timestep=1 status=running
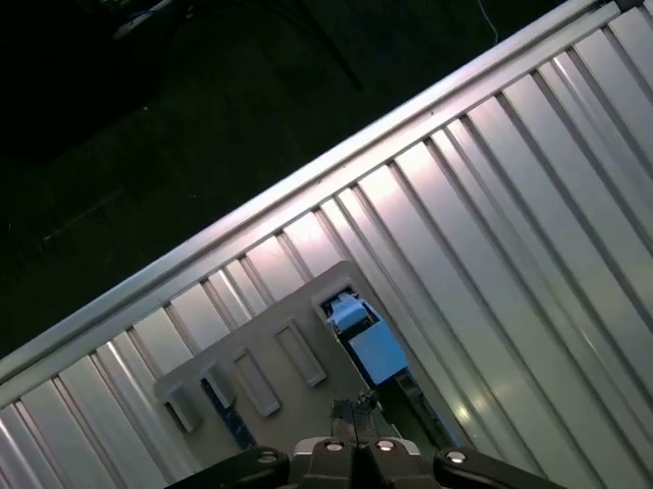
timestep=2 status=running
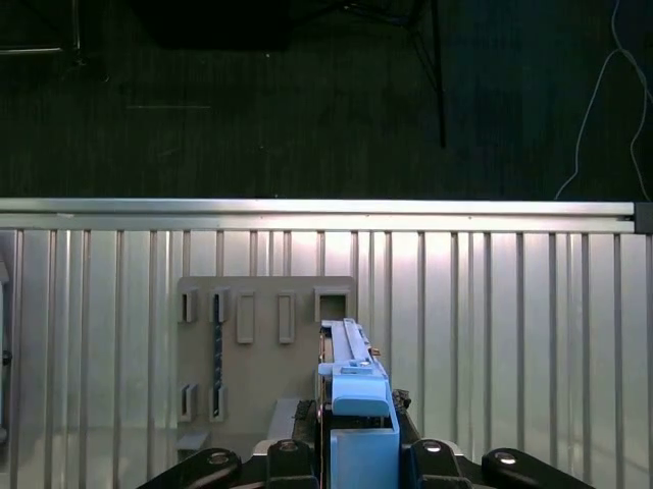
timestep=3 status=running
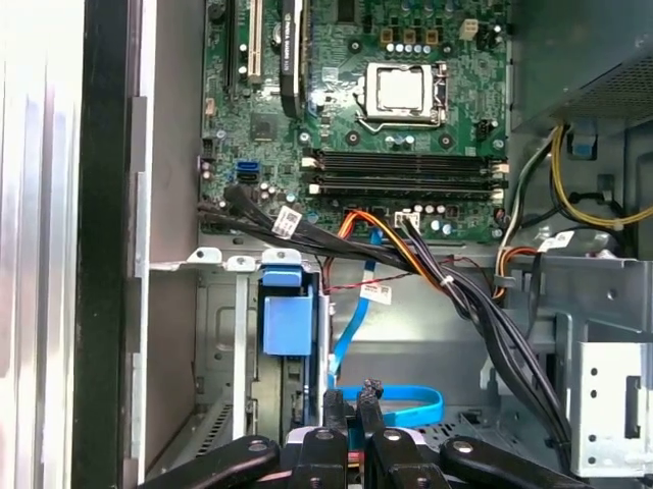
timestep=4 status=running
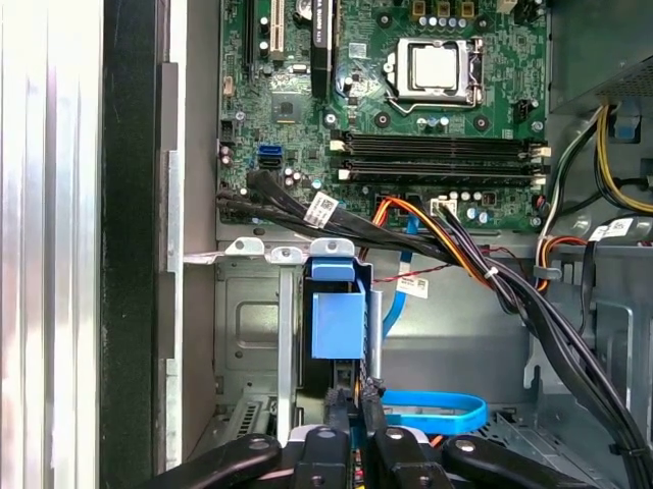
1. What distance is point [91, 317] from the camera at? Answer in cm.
31.4 centimeters.
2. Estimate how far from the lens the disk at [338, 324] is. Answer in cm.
Around 15.8 centimeters.
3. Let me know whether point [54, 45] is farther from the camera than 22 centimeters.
yes
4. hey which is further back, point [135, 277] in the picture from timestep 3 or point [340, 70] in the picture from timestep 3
I think point [340, 70] in the picture from timestep 3.
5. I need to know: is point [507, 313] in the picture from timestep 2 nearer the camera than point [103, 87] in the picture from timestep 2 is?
yes
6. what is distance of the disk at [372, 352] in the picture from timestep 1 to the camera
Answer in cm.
Somewhere near 20.2 centimeters.
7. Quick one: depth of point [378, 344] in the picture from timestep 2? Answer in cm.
Roughly 46.7 centimeters from the viewpoint.
